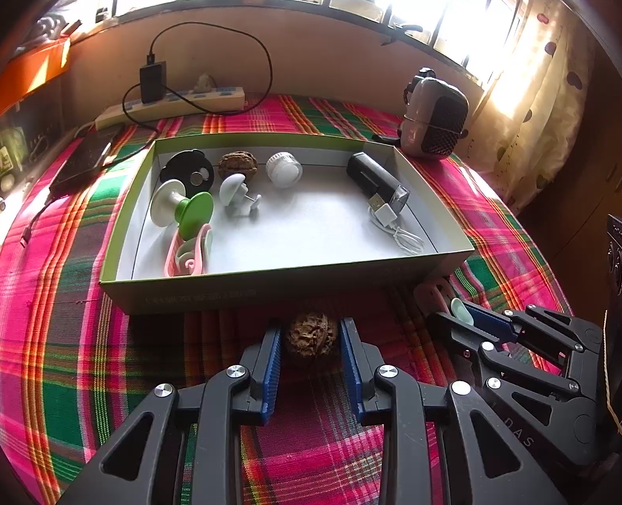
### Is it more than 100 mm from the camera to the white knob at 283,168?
Yes.

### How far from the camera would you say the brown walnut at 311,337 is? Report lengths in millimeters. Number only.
104

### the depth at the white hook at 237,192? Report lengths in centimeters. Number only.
16.7

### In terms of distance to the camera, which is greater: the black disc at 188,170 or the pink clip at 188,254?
black disc

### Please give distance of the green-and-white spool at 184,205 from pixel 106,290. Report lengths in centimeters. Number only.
7.1

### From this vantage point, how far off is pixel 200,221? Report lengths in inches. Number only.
5.7

